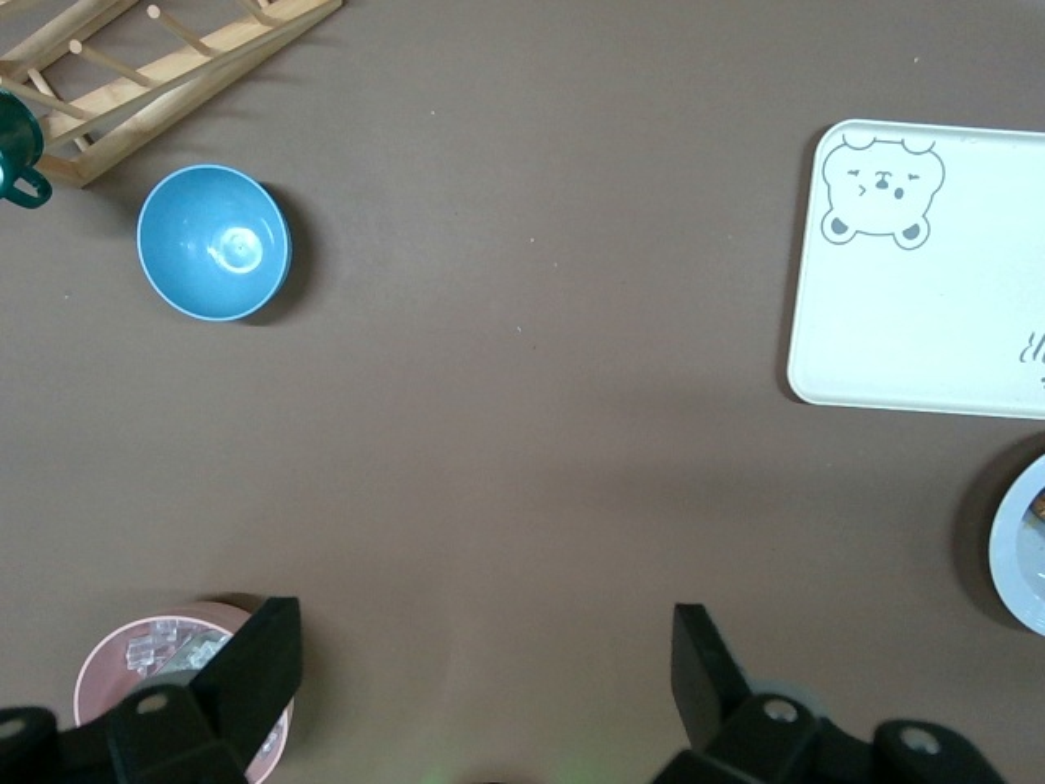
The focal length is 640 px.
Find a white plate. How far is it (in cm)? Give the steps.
Pixel: (920, 306)
Endpoints: (915, 408), (934, 126)
Size in the image = √((934 − 915)² + (408 − 126)²) = 283 px
Actual size ≈ 26.7 cm
Distance = focal length × actual size ÷ size in the image = 640 × 26.7 ÷ 283 = 60.4 cm
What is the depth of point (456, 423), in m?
0.631
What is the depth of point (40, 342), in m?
0.620
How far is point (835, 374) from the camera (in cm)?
62.1
